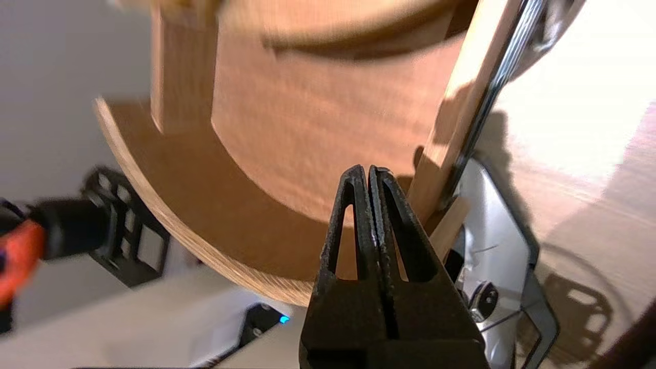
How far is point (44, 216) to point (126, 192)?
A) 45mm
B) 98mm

B

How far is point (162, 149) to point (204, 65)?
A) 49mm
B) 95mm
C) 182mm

B

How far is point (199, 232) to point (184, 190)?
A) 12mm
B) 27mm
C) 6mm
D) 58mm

D

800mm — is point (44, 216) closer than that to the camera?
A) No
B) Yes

B

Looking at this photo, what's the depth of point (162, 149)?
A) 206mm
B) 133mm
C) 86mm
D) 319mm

D

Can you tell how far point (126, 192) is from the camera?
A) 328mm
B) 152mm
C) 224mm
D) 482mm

D

